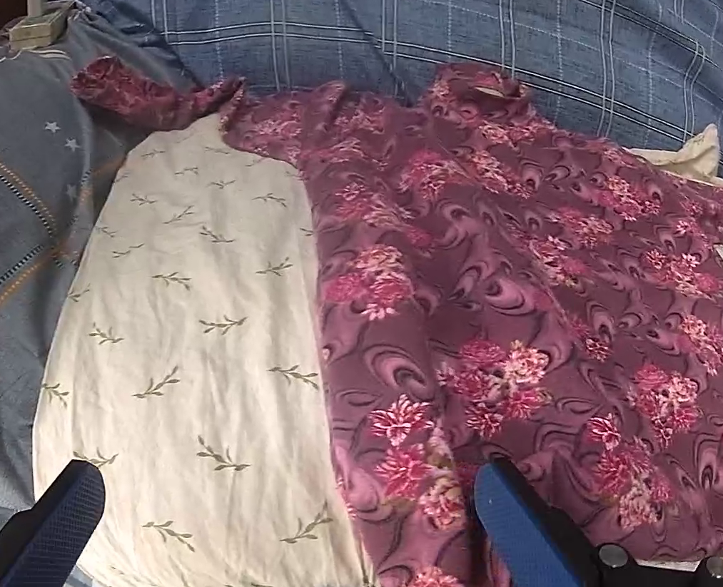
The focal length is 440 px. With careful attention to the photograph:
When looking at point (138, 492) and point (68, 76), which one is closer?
point (138, 492)

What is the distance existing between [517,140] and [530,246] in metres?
0.16

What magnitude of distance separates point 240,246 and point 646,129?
0.56 m

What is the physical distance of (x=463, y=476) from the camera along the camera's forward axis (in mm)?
172

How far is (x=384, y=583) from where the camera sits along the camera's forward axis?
0.494 feet

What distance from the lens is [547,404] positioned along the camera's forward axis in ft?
0.66

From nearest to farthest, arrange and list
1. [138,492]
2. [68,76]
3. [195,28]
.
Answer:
[138,492], [68,76], [195,28]

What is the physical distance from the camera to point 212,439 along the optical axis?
18.8 cm

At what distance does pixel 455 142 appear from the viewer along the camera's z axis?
0.38 meters

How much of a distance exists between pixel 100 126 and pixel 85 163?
66mm

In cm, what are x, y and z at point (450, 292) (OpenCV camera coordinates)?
(5.2, -0.1, 25.3)

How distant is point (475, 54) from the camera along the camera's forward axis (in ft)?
1.56

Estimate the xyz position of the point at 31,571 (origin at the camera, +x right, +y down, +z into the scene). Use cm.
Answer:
(-6.0, 5.1, 5.2)

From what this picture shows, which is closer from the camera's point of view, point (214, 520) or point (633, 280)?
point (214, 520)

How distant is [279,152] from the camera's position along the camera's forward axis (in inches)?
14.17

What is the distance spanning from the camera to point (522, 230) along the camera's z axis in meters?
0.31

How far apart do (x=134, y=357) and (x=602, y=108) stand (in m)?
0.59

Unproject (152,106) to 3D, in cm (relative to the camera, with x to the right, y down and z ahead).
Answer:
(-20.2, -19.6, 38.1)

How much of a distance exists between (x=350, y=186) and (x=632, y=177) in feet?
0.97

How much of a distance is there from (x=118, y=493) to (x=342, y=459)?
0.353 ft

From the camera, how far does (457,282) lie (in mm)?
260

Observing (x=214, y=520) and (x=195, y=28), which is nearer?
(x=214, y=520)

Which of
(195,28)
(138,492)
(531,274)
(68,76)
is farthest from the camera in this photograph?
(195,28)
